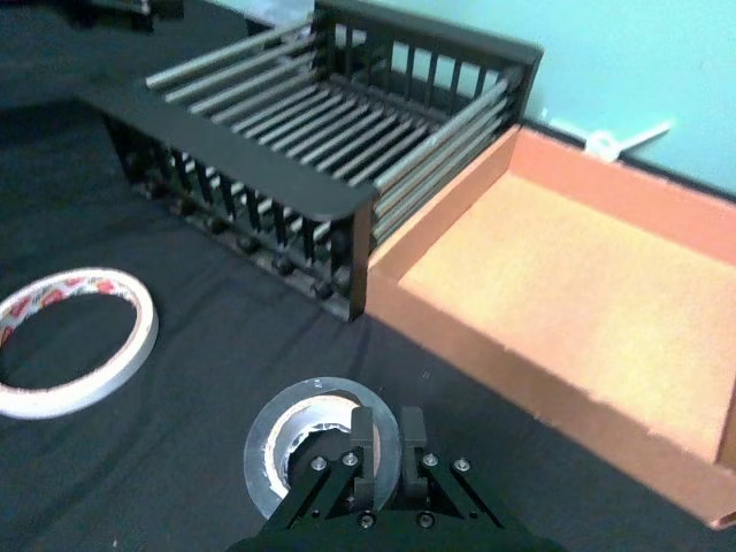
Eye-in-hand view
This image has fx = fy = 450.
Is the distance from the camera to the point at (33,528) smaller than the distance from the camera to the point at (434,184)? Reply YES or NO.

YES.

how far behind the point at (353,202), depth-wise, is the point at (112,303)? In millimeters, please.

65 millimetres.

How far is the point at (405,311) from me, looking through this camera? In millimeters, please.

250 millimetres.

